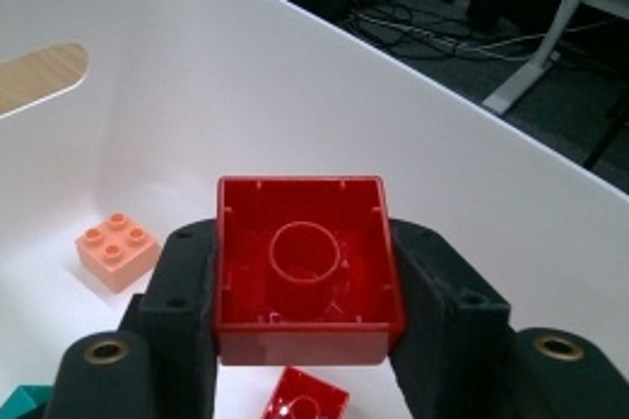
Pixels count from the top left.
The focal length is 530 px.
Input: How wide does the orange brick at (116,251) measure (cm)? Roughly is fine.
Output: About 4 centimeters.
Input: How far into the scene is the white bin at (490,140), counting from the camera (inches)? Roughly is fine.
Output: About 7 inches.
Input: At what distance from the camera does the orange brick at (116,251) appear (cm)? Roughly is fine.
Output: About 27 centimeters.
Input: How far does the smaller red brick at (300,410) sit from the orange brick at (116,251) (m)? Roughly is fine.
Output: About 0.12 meters.
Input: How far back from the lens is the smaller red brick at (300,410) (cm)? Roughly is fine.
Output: About 23 centimeters.
